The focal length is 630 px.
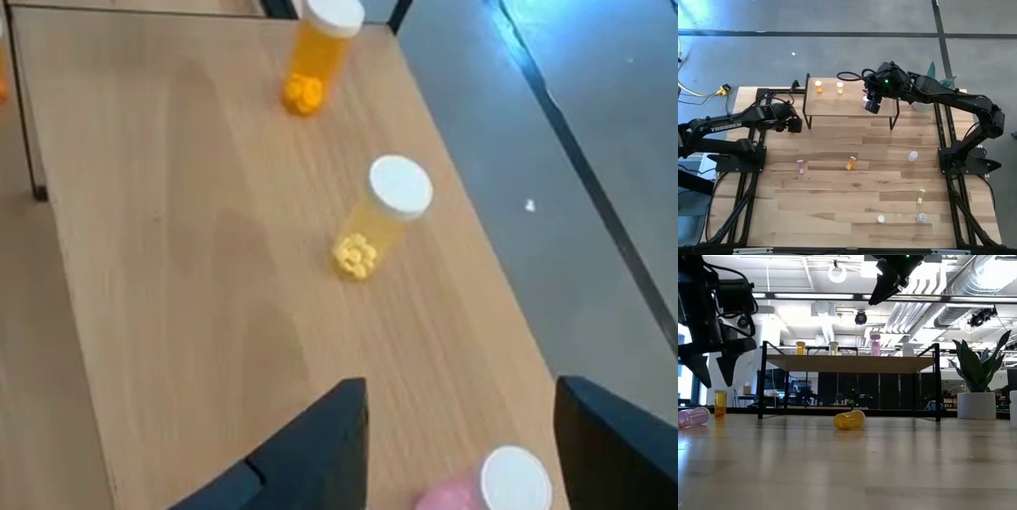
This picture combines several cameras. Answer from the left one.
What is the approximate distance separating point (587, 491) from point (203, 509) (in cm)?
5.4

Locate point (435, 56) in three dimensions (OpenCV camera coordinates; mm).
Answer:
(306, -616, 1981)

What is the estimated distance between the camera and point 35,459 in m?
0.351

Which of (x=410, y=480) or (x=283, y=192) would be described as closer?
(x=410, y=480)

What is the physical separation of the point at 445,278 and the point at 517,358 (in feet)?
0.170

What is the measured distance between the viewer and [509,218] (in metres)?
1.723

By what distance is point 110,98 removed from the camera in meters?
0.301

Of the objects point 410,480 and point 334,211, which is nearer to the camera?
point 410,480

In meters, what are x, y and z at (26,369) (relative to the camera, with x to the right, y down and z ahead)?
(-0.175, 0.066, 0.373)

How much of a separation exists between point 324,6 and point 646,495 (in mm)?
258

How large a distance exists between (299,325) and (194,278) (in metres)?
0.047

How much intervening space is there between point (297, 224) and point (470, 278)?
0.291 ft

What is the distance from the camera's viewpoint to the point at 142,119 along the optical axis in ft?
0.989

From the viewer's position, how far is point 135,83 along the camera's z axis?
0.311 m

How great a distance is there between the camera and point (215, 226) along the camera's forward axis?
0.284 meters

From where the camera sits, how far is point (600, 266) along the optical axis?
5.706 ft

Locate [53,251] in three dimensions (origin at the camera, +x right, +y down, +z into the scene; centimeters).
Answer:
(-17.5, -0.1, 41.4)

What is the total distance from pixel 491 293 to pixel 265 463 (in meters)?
0.249

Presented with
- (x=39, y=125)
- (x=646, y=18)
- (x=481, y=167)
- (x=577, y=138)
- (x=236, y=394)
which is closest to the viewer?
(x=236, y=394)

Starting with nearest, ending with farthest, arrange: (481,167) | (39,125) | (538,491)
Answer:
(538,491)
(39,125)
(481,167)

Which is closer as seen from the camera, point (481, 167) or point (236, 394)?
point (236, 394)

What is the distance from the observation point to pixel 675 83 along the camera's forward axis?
2364 millimetres

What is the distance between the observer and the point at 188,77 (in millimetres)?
324
